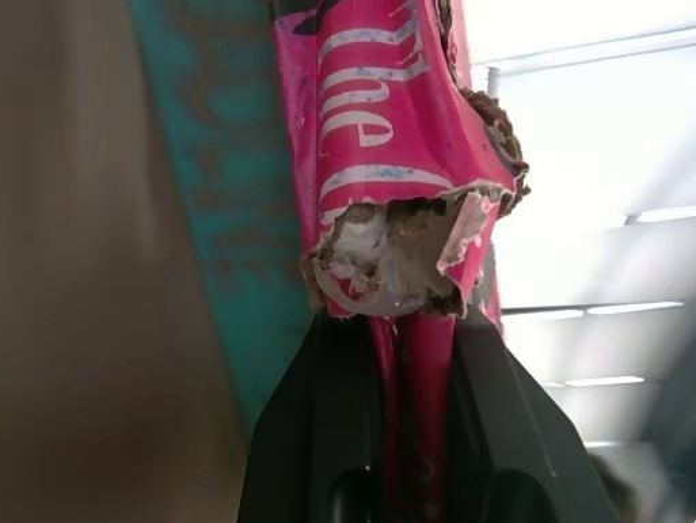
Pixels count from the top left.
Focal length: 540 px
Q: How much distance lies between the bright pink hardcover book at (372, 112) and the spot at pixel (136, 44), point to point? Write numbers in words.
A: Two inches.
Q: delta depth the spot at pixel (130, 193) vs the spot at pixel (318, 394)? Write numbers in words.
A: One inch.
Q: What's nearer the camera in this picture, the spot at pixel (103, 246) or the spot at pixel (315, 386)?
A: The spot at pixel (315, 386).
Q: How far is the spot at pixel (103, 246) to the spot at pixel (94, 109)? Write numbers in words.
A: One inch.
Q: Guess how far the spot at pixel (125, 61) is from the lens. Write numbers in words.
A: Four inches.
Q: Compute the depth of the bright pink hardcover book at (372, 112) in camera coordinates. Write numbers in words.
A: Three inches.
